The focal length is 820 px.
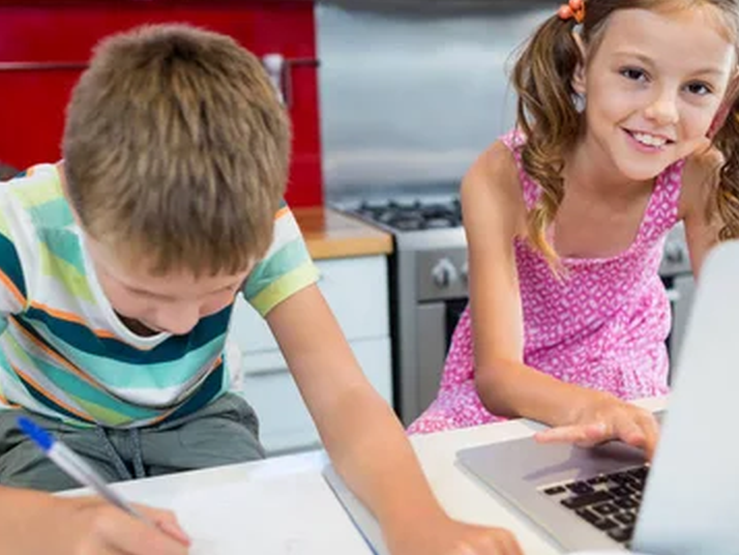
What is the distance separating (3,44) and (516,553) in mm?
1973

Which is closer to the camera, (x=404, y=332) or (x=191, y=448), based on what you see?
(x=191, y=448)

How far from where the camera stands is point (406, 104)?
2397 mm

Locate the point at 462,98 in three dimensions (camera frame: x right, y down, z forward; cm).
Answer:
(28, -53, 244)

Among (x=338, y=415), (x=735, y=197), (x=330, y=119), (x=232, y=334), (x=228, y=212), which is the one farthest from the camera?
(x=330, y=119)

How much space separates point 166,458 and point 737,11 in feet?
2.90

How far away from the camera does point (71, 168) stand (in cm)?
65

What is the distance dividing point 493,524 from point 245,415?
490mm

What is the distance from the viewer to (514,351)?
1.04 m

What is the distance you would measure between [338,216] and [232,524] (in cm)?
156

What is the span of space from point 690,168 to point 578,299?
26 cm

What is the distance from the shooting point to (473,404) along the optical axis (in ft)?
3.80

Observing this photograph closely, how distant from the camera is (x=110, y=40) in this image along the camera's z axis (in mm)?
704

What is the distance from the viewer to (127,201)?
61cm

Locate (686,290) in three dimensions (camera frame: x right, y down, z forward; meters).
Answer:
(0.80, 0.03, 2.04)

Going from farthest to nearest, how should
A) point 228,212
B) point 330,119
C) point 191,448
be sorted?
point 330,119, point 191,448, point 228,212

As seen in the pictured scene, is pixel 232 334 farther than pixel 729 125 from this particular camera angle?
Yes

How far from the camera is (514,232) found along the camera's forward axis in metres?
1.15

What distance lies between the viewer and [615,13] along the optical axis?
41.2 inches

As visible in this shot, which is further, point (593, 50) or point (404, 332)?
point (404, 332)

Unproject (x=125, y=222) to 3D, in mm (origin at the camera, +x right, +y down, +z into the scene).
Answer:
(-180, -40, 616)

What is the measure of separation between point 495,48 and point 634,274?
1368 mm

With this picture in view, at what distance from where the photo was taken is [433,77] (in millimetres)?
2411
